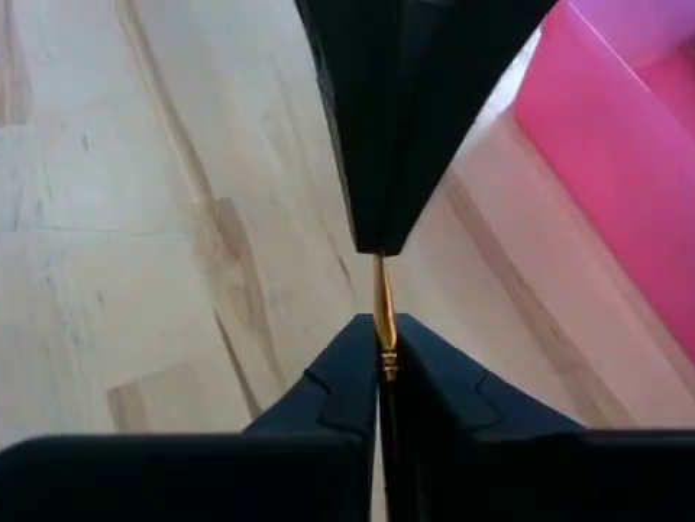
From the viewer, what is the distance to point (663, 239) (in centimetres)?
20.0

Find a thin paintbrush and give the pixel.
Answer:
[385,312]

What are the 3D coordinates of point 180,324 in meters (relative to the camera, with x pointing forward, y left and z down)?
(0.180, 0.064, 0.024)

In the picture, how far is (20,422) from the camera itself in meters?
0.157

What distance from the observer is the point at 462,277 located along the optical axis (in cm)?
21.0

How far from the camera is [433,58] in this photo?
0.251ft

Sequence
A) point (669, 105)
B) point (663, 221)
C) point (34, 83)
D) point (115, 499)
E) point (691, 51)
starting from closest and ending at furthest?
point (115, 499), point (663, 221), point (34, 83), point (669, 105), point (691, 51)

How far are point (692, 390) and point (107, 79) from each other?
30.4 cm

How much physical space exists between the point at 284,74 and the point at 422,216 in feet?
0.347

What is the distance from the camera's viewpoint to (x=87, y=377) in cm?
16.6

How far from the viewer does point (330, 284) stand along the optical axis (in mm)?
198

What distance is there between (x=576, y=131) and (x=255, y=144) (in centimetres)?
15.3

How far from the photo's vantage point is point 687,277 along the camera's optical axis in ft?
0.646

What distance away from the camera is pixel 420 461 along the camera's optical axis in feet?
0.269

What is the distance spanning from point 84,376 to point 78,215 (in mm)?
67

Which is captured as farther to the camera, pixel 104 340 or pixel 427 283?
pixel 427 283

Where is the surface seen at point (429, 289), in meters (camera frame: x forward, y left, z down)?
(0.205, -0.035, 0.012)

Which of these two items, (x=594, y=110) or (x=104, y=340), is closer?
(x=104, y=340)
